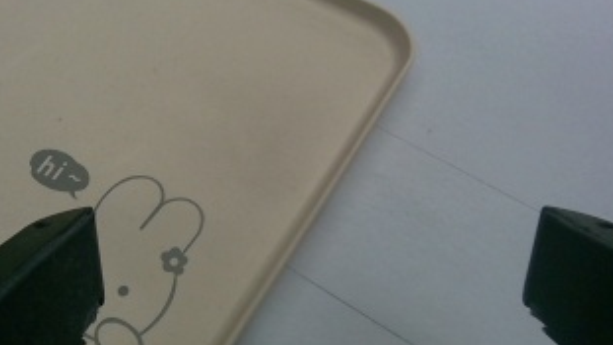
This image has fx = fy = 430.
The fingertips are 7 centimetres off the table.
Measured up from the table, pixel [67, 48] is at 0 centimetres.
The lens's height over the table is 18 centimetres.
